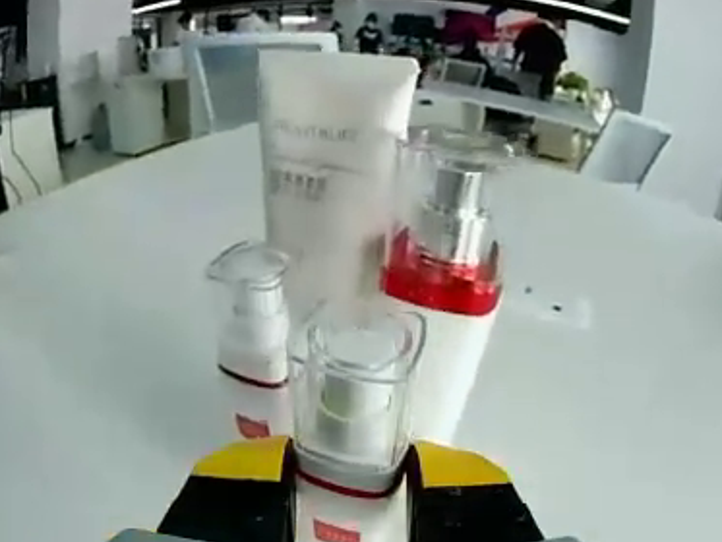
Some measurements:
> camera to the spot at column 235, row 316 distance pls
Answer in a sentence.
In camera coordinates, the spot at column 235, row 316 has a depth of 12.7 cm.
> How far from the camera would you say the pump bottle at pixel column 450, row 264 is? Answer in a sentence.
The range from the camera to the pump bottle at pixel column 450, row 264 is 11.7 cm.
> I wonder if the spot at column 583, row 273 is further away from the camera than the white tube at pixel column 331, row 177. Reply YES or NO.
YES
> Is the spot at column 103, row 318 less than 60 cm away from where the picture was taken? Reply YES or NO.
YES
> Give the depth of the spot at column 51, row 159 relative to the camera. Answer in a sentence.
The distance from the camera to the spot at column 51, row 159 is 152.8 cm.
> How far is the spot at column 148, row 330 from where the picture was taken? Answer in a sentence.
The estimated depth of the spot at column 148, row 330 from the camera is 26.7 cm.
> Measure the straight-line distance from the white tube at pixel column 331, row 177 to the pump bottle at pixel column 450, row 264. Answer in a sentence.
The real-world distance between the white tube at pixel column 331, row 177 and the pump bottle at pixel column 450, row 264 is approximately 4.6 cm.
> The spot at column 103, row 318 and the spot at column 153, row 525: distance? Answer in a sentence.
Going straight from the spot at column 103, row 318 to the spot at column 153, row 525 covers 18.2 cm.
